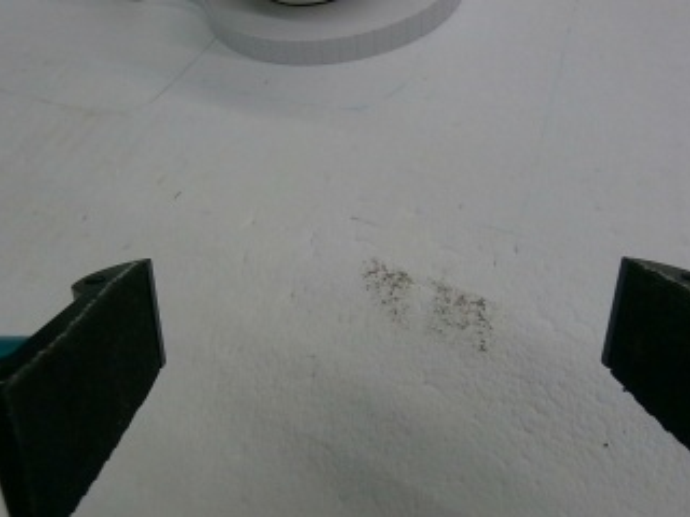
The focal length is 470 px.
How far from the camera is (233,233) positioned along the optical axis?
19.8cm

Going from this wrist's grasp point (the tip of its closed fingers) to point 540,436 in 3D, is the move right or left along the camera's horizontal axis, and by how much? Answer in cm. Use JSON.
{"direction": "right", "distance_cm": 5.3}

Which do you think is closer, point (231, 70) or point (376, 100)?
point (376, 100)

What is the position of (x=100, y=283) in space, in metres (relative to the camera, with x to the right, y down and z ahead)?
(-0.042, 0.004, 0.079)

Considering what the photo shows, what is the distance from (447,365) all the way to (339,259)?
0.058m

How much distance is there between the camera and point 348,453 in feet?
0.474

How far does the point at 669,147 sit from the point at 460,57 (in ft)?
0.362

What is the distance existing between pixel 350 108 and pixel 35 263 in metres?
0.163

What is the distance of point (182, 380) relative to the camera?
16.3cm

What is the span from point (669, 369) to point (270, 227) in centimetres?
14.9

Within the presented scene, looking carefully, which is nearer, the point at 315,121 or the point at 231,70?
the point at 315,121

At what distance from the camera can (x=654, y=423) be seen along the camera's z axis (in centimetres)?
14.2

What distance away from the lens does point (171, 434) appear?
0.500 feet

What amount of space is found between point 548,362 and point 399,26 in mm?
194

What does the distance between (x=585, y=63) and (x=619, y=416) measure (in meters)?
0.181

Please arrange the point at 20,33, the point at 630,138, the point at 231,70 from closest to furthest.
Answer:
1. the point at 630,138
2. the point at 231,70
3. the point at 20,33

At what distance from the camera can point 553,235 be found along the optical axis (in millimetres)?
183

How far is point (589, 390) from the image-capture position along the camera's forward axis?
0.489 feet

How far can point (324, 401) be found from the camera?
0.154 meters

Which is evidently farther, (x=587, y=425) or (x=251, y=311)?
(x=251, y=311)

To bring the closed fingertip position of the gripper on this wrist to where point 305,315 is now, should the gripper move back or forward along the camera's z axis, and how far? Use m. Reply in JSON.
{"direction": "forward", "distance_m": 0.060}

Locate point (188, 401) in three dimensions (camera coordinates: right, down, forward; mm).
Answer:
(-54, 49, 158)

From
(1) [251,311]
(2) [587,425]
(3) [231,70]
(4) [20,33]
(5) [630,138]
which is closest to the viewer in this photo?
(2) [587,425]

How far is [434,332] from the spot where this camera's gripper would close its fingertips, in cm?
6.1

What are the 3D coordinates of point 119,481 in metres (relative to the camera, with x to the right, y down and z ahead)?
(-0.072, 0.071, 0.145)

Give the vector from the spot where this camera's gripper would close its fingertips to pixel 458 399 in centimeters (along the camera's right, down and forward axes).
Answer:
(3.1, 3.7, 3.9)

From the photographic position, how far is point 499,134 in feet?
0.713
